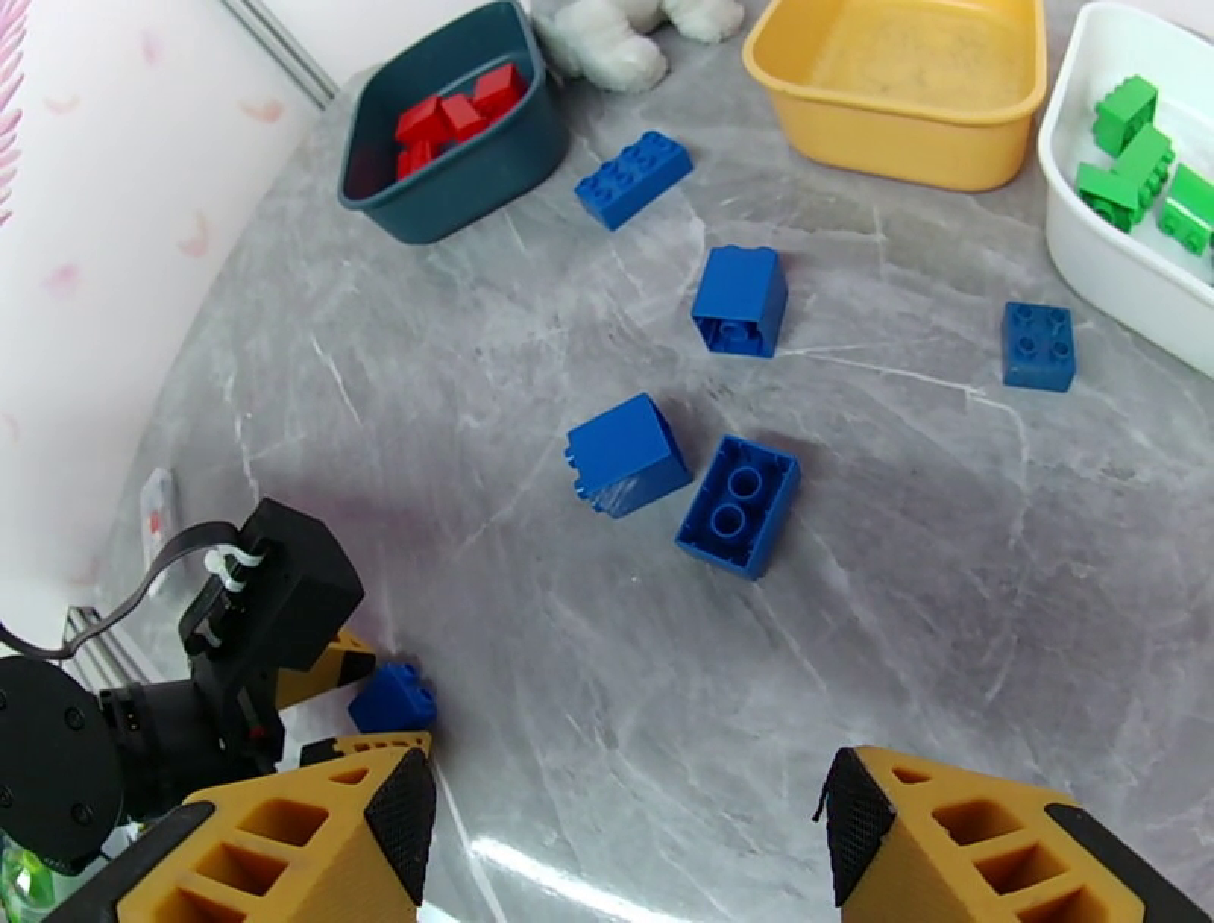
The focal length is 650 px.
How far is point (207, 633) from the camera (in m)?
0.21
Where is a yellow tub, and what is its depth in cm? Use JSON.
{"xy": [920, 91], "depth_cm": 30.4}
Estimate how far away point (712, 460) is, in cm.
27.6
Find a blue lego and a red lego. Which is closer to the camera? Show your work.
Blue lego: pixel (739, 507), depth ≈ 24.1 cm
Red lego: pixel (500, 88), depth ≈ 40.8 cm
Compare the depths: 24.1 < 40.8
Answer: blue lego
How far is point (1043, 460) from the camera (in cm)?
21.8
